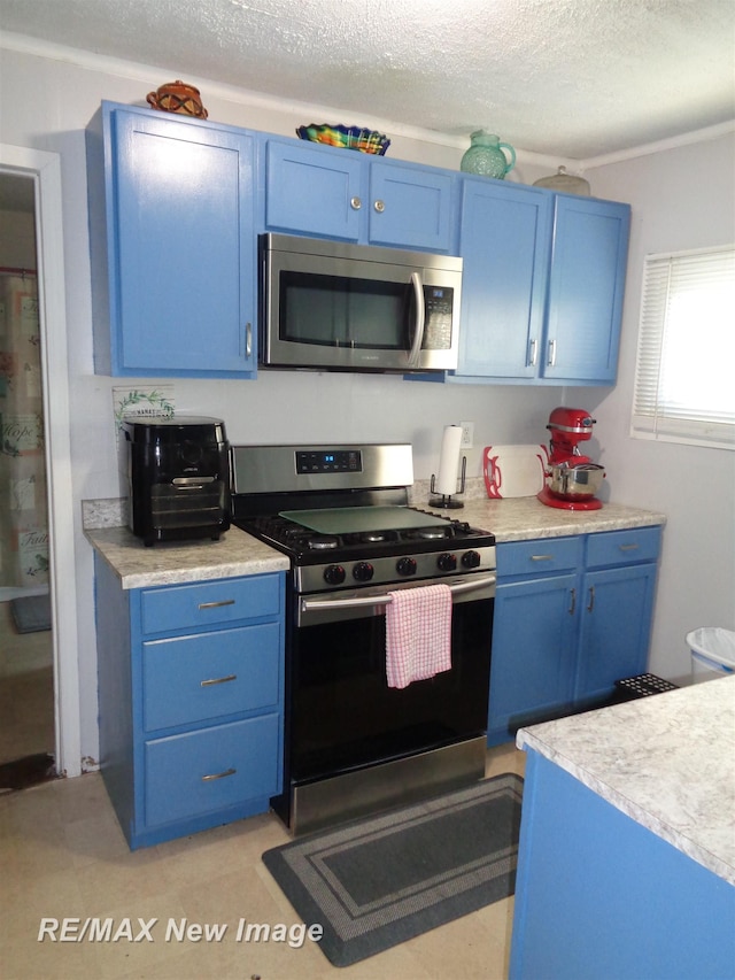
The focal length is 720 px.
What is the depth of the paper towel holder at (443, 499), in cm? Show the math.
Edge pixels: (463, 455), (459, 509)
True size: about 23.1 cm
Size in the image = sqrt((463 - 459)^2 + (509 - 455)^2) = 54 px
Depth = focal length * true size / size in the image = 720 * 23.1 / 54 = 308.0 cm
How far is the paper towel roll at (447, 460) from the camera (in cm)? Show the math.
Edge pixels: (454, 425), (445, 496)
True size: about 30.1 cm
Size in the image = sqrt((454 - 445)^2 + (496 - 425)^2) = 72 px
Depth = focal length * true size / size in the image = 720 * 30.1 / 72 = 301.0 cm
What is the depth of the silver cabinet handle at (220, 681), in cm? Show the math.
Edge pixels: (200, 685), (236, 677)
True size: about 11.1 cm
Size in the image = sqrt((236 - 200)^2 + (685 - 677)^2) = 37 px
Depth = focal length * true size / size in the image = 720 * 11.1 / 37 = 216.0 cm
